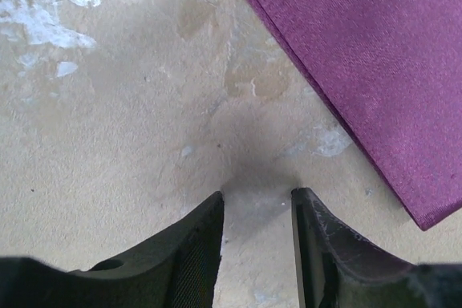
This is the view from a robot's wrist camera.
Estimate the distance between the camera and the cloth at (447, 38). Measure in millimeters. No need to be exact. 131
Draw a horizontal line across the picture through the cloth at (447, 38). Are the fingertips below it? yes
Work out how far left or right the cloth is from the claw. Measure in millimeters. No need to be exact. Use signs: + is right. +71
